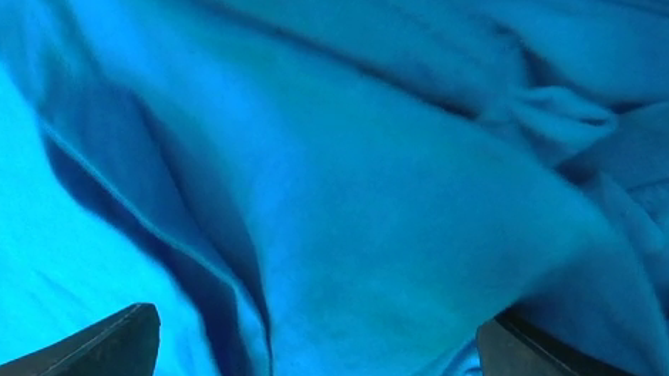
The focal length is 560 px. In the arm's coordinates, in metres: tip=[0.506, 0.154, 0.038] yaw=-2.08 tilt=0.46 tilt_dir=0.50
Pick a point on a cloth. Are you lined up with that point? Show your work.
Cloth: at (333, 138)
Going straight down, the gripper lands at: (314, 311)
Offset right in the picture ≈ 0.001 m
Offset up in the picture ≈ 0.047 m
Picture right, in the arm's axes = (cos(yaw), sin(yaw)) = (cos(-2.08), sin(-2.08)) = (-0.487, -0.873)
Picture up, in the arm's axes = (-sin(yaw), cos(yaw)) = (0.873, -0.487)
Move = offset right * picture right + offset up * picture up = 0.001 * (-0.487, -0.873) + 0.047 * (0.873, -0.487) = (0.041, -0.024) m
New position = tip + move = (0.506, 0.154) + (0.041, -0.024) = (0.547, 0.130) m
Length of the move = sqrt(0.041^2 + (-0.024)^2) = 0.048 m
Lined up (within 0.02 m)? 0.048 >= 0.02, so no
